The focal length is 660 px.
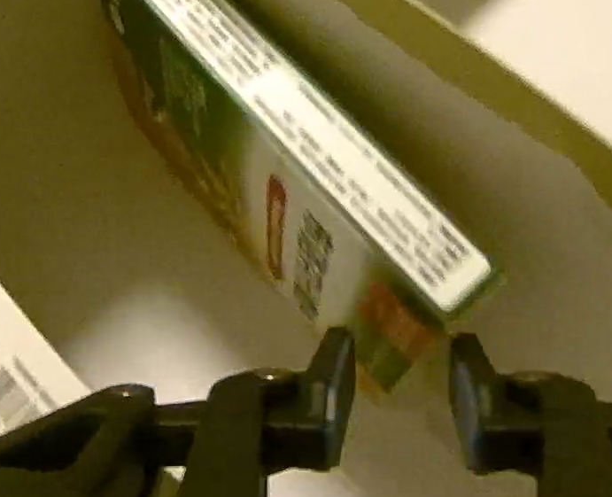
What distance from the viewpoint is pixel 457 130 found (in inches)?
6.08

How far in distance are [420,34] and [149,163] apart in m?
0.148

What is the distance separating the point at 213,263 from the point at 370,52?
119mm

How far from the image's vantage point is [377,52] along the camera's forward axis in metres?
0.156

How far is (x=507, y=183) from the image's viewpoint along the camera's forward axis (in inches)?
6.04

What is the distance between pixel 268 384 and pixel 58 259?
0.556 ft

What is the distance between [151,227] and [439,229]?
0.473ft

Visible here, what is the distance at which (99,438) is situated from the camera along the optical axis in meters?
0.084

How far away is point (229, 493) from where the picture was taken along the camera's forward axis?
74mm

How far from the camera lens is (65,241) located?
24.8cm

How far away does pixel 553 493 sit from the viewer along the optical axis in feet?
0.225

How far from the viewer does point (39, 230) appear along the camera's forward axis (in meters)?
0.247

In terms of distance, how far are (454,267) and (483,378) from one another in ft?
0.110

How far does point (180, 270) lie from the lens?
0.248m

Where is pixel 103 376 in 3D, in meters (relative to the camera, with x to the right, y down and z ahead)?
(-0.075, 0.047, 0.230)

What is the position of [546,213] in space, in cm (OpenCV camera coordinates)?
(5.7, -0.8, 15.0)

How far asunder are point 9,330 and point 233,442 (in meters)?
0.101

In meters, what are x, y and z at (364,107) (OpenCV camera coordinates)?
(0.015, -0.037, 0.171)
